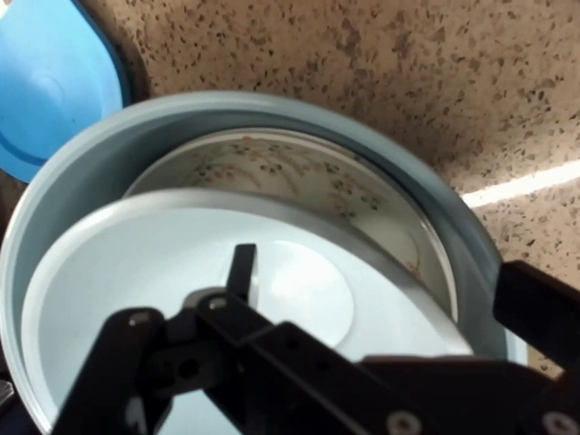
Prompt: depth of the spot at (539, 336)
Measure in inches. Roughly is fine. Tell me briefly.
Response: I'd say 5 inches.

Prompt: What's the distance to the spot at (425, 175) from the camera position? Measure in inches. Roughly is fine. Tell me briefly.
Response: That's 6 inches.

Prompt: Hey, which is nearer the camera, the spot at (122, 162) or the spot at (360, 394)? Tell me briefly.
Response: The spot at (360, 394) is the nearer one.

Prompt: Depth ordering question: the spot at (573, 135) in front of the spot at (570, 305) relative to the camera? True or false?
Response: false

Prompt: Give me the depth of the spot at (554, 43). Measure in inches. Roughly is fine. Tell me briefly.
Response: Maybe 8 inches.

